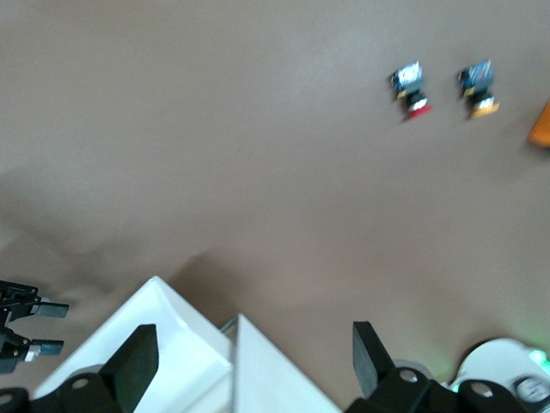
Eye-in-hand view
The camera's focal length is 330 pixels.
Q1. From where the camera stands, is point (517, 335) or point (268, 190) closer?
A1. Point (268, 190).

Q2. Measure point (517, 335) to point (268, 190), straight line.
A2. Around 56.9 centimeters.

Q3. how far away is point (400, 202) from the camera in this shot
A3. Around 57.4 centimeters.

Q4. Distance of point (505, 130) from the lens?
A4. Around 56.3 centimeters.

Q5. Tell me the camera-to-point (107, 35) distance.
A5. Around 48.7 centimeters.

